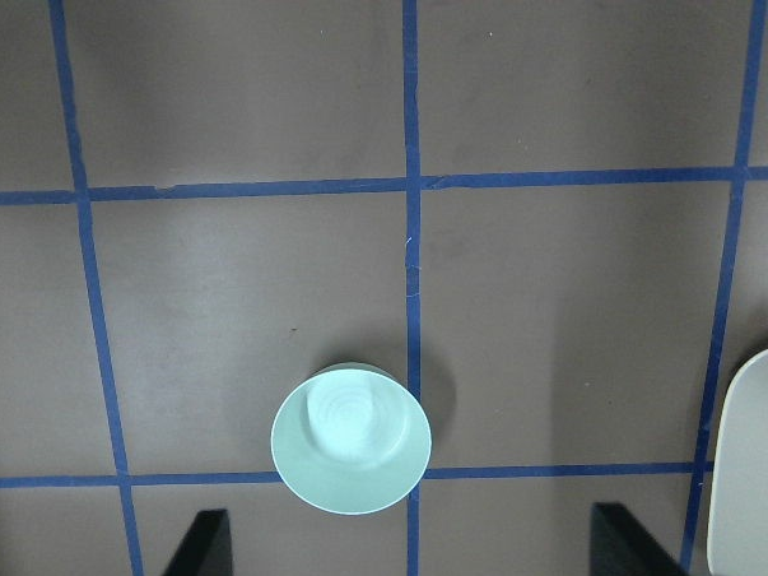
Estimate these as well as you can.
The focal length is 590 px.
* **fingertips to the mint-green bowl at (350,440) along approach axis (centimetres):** 32
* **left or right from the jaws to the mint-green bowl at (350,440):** left
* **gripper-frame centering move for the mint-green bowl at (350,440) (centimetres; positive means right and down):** (-2, 8)
